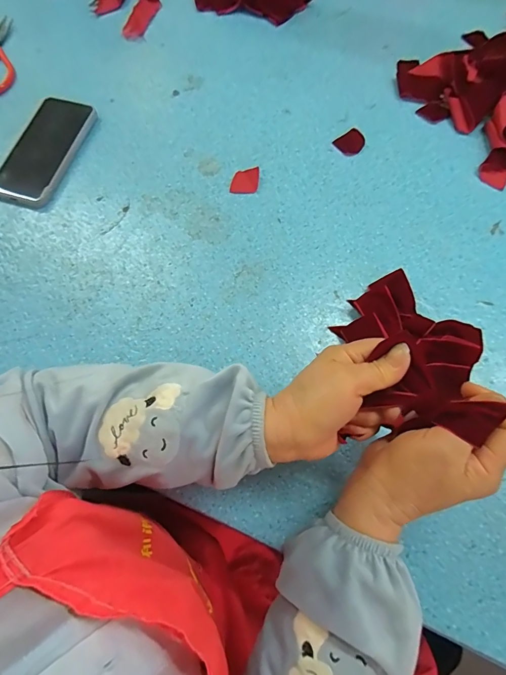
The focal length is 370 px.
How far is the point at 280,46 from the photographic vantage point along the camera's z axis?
55.4 cm

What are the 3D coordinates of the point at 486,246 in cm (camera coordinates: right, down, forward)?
(26.9, -10.5, 42.5)

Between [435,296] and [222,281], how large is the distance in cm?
23.7

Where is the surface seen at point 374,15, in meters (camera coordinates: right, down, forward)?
(0.186, -0.494, 0.564)

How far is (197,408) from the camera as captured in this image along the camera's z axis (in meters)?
0.27

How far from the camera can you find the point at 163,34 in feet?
1.84

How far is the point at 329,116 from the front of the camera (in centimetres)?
49.9

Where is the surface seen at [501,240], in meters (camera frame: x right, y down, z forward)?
(0.289, -0.113, 0.427)

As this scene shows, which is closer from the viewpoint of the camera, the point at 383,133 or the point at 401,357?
the point at 401,357

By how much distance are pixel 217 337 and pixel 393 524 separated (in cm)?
23.4

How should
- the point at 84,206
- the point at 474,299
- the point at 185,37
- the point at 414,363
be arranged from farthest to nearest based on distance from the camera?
1. the point at 185,37
2. the point at 84,206
3. the point at 474,299
4. the point at 414,363

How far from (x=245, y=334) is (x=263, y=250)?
0.11m

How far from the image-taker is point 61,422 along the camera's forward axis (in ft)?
0.90

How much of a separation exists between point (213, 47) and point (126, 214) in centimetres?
31.6

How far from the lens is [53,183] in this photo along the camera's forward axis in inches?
18.25

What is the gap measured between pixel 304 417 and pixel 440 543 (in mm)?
191

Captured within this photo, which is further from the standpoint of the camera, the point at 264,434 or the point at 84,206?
the point at 84,206

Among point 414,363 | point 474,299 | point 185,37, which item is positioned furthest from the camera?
point 185,37

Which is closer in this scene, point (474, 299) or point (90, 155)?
point (474, 299)

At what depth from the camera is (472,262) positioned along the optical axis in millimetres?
418

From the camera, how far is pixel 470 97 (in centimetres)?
47.6

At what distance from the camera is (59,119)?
489mm

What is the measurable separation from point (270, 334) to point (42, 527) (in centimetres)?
25.5
